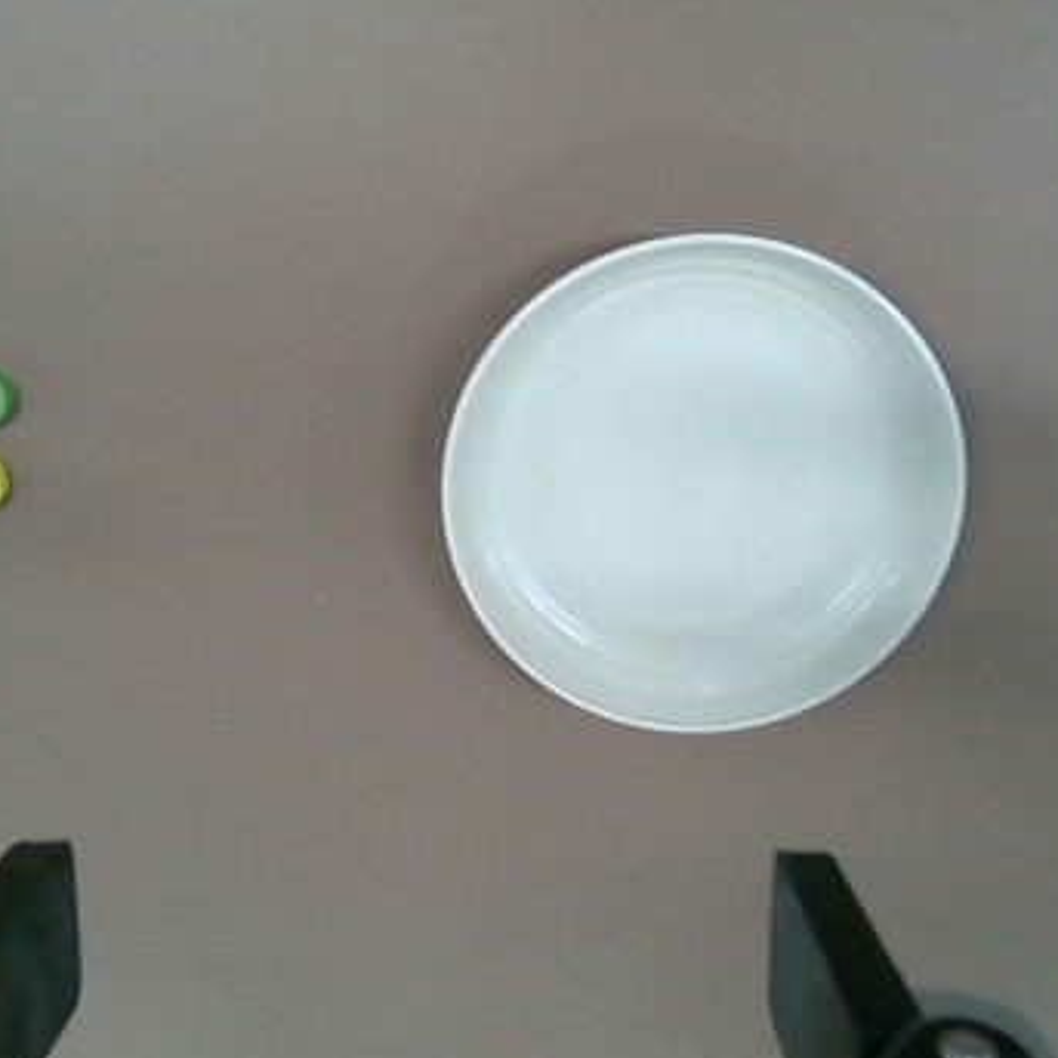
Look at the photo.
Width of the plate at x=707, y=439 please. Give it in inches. 7.8 inches.
